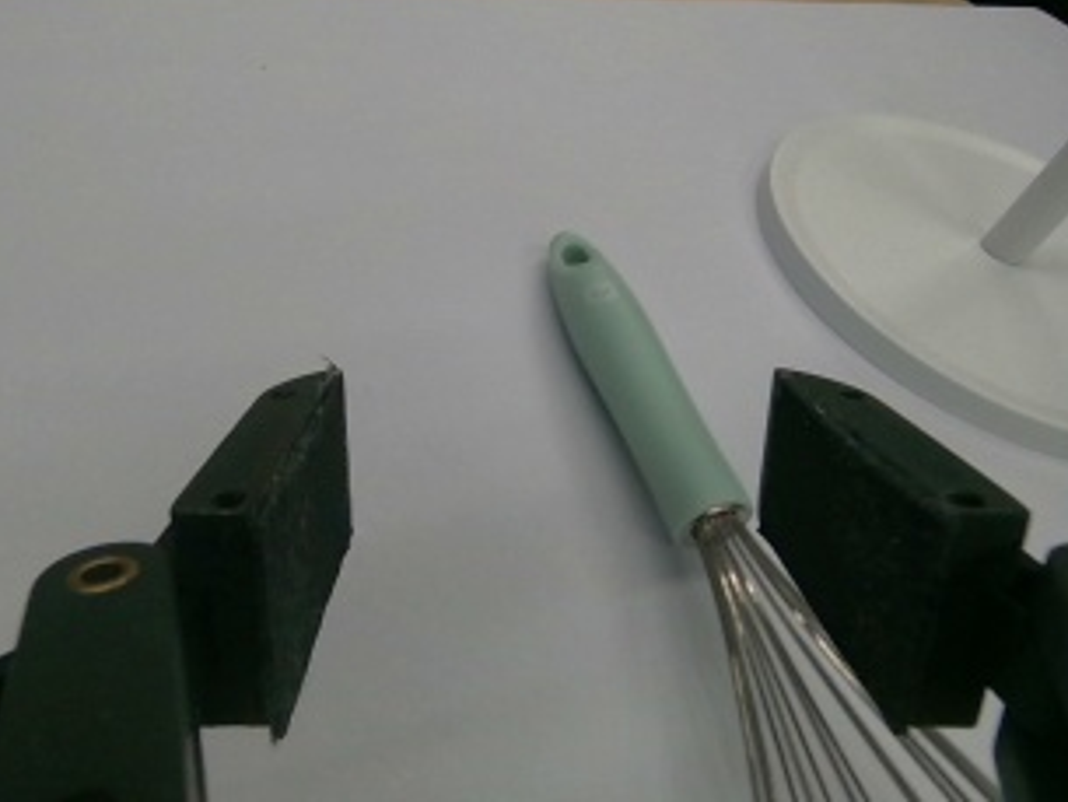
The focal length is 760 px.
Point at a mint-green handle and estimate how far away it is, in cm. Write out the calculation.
Position in the image: (642, 386)
Edges: (601, 398), (671, 358)
Apparent size = √((671 - 601)² + (398 - 358)²) = 81 px
Actual size ≈ 2.3 cm
Distance = focal length × actual size / apparent size = 760 × 2.3 / 81 = 21.6 cm
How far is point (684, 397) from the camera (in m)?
0.214
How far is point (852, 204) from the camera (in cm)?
32.8
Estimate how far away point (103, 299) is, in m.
0.233
